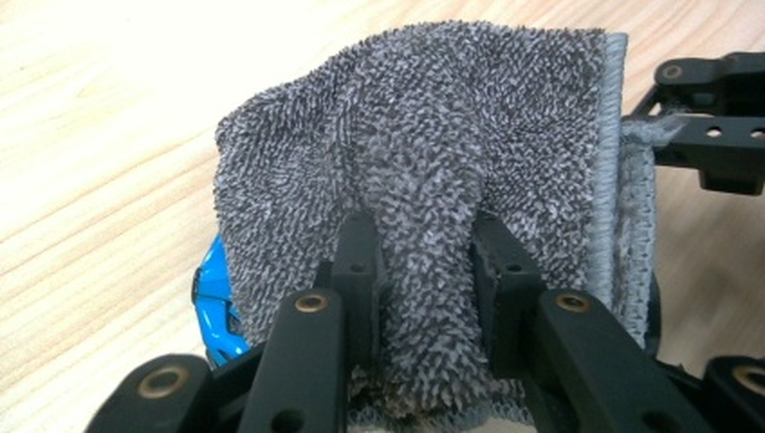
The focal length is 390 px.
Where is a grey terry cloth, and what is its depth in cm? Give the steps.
Position in the image: (450, 121)
Opposite edges: (228, 254), (652, 198)
Span in pixels = √((652 − 228)² + (254 − 198)²) = 428 px
Real span ≈ 10.6 cm
Distance from the camera = focal length × real span ÷ span in pixels = 390 × 10.6 ÷ 428 = 9.7 cm
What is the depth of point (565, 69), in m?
0.097
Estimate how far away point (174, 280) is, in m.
0.148
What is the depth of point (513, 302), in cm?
6.9
